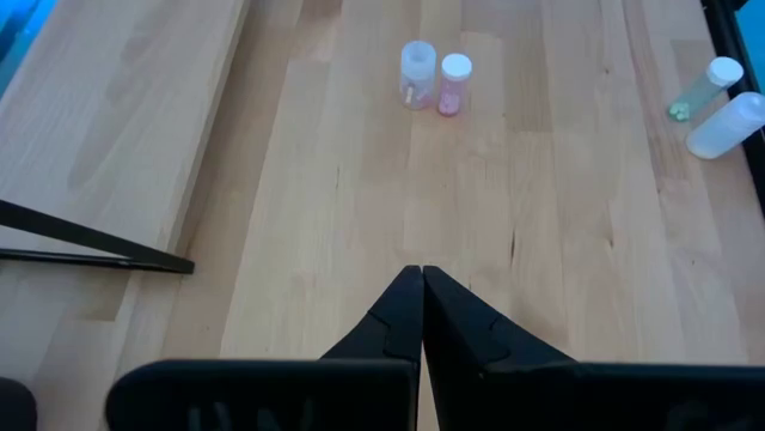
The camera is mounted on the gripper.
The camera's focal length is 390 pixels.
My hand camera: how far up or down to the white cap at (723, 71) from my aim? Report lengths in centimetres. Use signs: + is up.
+6.3
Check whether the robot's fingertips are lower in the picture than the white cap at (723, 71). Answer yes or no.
Yes.
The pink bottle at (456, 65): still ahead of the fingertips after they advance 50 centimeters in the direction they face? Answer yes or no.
No.
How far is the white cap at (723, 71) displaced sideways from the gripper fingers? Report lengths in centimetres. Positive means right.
+28.9
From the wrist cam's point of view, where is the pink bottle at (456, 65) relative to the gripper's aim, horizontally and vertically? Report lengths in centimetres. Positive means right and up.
(+5.1, +6.7)
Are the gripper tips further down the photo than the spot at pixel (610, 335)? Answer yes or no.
No.
